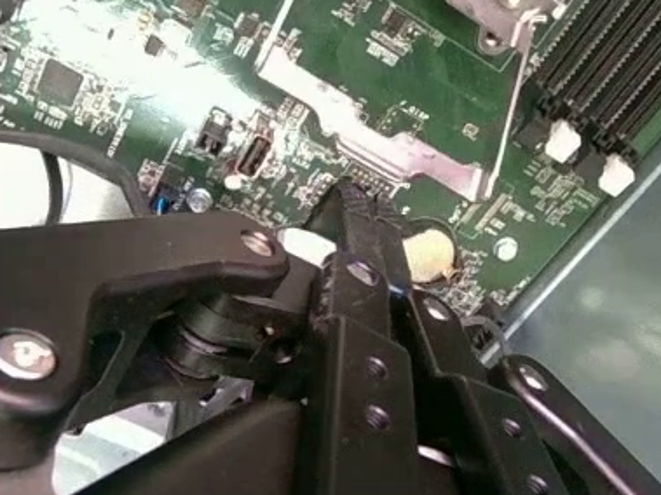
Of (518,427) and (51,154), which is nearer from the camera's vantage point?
(518,427)

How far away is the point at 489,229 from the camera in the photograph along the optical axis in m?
0.23

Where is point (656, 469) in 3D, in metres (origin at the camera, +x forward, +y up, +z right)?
(0.160, -0.052, 0.075)

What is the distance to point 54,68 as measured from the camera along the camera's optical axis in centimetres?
19.6

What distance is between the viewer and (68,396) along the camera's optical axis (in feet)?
0.22

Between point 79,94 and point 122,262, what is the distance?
12.7 centimetres

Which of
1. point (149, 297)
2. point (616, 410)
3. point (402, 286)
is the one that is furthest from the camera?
point (616, 410)

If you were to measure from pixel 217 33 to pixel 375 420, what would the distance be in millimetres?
141

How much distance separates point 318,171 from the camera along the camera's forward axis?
0.21 meters

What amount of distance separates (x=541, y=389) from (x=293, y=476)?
0.06m

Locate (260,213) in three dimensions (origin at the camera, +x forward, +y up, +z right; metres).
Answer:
(0.221, 0.011, -0.022)

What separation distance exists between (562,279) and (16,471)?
0.19 meters

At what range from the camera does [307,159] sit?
21.3 centimetres

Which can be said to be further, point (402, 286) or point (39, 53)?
point (39, 53)

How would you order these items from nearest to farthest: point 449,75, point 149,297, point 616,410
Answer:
1. point 149,297
2. point 616,410
3. point 449,75

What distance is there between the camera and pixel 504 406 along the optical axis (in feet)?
0.33

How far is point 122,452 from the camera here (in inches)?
6.30

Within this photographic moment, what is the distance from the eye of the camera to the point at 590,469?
104 mm

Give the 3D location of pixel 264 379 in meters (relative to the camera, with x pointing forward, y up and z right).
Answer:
(0.114, -0.022, -0.011)

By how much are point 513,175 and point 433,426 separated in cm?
13.2

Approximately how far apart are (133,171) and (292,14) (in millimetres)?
68

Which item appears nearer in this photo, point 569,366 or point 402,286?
point 402,286

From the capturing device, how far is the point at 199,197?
0.22 m
